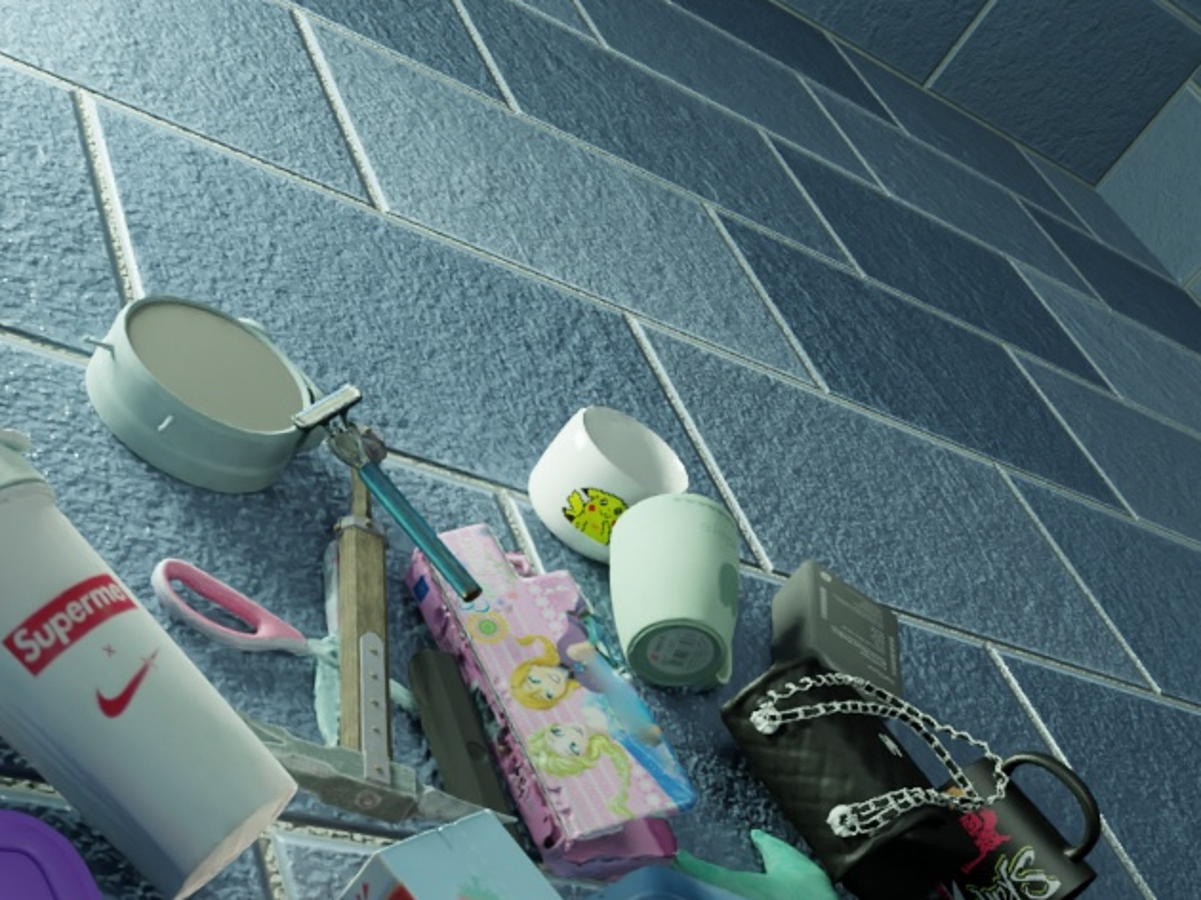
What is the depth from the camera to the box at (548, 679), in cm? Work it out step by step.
Opposite edges: (456, 528), (641, 866)
Physical span across the view ≈ 21.1 cm
Span in the image = √((641 - 456)² + (866 - 528)²) = 385 px
Focal length ≈ 1750 px
Depth = focal length · physical span / span in the image = 1750 · 21.1 / 385 = 95.9 cm
